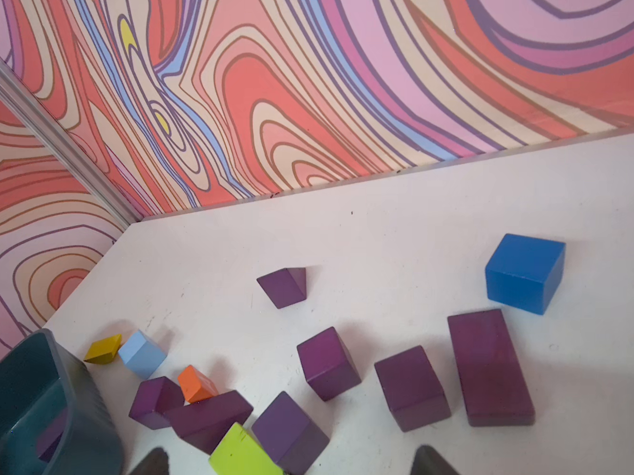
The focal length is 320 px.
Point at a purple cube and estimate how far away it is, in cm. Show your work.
Position in the image: (415, 395)
Edges: (386, 400), (438, 379)
Apparent size = √((438 - 386)² + (400 - 379)²) = 56 px
Physical size ≈ 2.9 cm
Distance from the camera = focal length · physical size / apparent size = 320 · 2.9 / 56 = 16.6 cm
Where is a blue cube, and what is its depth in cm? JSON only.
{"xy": [526, 262], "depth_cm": 18.4}
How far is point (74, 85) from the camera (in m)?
0.521
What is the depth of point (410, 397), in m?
0.171
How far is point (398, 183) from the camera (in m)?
0.339
